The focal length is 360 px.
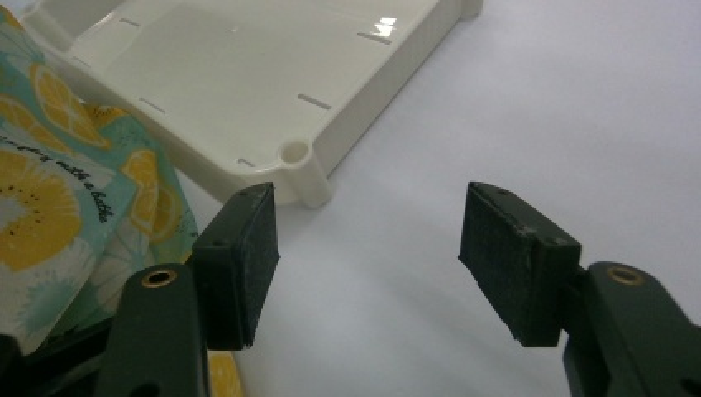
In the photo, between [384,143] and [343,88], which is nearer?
[384,143]

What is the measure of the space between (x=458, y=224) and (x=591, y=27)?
14.9cm

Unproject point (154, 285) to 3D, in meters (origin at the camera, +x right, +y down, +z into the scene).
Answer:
(-0.037, 0.016, 0.067)

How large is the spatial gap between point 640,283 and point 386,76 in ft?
0.47

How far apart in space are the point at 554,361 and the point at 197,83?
263mm

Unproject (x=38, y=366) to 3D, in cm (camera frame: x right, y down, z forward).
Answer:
(-5.3, 2.9, 6.2)

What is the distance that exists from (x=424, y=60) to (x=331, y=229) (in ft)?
0.39

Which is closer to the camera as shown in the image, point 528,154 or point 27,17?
point 528,154

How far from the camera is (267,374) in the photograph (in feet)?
0.48

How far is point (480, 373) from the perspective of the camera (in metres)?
0.13

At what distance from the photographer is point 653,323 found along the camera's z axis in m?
0.06

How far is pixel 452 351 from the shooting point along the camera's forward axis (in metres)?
0.14

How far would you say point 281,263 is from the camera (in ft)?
0.56

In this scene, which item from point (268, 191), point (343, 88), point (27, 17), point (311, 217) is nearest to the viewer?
point (268, 191)

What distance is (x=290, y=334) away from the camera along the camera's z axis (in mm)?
154

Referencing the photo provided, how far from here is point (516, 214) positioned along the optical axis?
0.277ft

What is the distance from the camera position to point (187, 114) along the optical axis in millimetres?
240

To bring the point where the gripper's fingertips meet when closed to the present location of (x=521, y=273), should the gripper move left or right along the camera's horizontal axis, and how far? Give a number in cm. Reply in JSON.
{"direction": "right", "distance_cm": 2.8}

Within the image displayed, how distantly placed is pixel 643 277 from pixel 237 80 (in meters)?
0.24

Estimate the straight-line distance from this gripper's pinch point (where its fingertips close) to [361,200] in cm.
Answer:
6.8

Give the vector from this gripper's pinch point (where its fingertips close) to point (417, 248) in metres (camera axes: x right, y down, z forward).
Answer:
(0.022, 0.014, 0.049)

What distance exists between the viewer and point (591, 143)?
0.554 feet

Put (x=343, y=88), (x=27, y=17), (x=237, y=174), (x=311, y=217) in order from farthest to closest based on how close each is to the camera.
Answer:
1. (x=27, y=17)
2. (x=343, y=88)
3. (x=311, y=217)
4. (x=237, y=174)

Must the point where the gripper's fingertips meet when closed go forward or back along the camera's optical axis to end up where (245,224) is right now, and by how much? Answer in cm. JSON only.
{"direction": "back", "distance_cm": 3.1}

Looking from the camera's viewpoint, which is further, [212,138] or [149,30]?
[149,30]

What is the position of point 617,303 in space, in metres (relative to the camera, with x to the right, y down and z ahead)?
(0.046, 0.018, 0.061)

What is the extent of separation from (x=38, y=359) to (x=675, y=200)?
0.21 m
